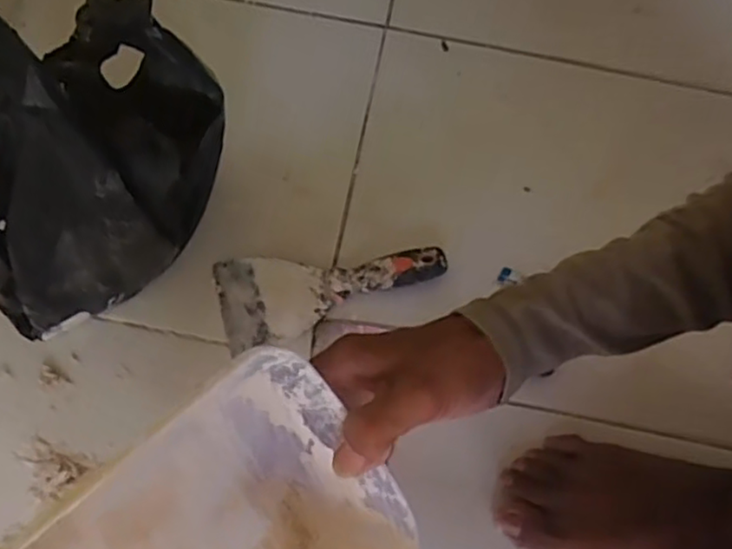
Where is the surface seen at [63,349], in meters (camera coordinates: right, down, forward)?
(-0.251, 0.063, 0.546)

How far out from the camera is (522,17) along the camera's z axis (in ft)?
4.25

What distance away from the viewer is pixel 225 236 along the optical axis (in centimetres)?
61.8

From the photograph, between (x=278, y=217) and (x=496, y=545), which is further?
(x=278, y=217)

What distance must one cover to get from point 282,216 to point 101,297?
0.18 metres

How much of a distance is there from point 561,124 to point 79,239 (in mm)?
519

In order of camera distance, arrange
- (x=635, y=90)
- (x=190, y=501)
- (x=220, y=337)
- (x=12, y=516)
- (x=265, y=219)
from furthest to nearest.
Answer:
(x=635, y=90) > (x=265, y=219) > (x=220, y=337) > (x=12, y=516) > (x=190, y=501)

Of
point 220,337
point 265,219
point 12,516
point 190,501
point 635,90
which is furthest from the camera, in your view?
point 635,90

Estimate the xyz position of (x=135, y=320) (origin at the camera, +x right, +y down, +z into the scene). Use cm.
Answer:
(-19.8, 4.0, 57.0)

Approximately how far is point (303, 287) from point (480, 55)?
1.145 ft

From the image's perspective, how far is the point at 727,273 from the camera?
39.0 cm

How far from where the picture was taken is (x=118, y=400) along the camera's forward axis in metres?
0.54

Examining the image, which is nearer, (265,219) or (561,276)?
(561,276)

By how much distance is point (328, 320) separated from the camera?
584 millimetres

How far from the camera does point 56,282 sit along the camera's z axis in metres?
0.52

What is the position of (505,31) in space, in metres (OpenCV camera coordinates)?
(0.282, -0.497, 1.417)

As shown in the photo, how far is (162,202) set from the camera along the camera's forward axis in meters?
0.52

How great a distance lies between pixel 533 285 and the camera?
36.9 centimetres

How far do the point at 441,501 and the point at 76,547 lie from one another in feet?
0.97

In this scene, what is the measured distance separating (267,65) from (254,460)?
1.715 feet

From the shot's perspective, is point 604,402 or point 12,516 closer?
point 12,516

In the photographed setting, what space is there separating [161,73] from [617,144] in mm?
534

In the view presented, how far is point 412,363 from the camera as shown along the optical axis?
0.34 metres
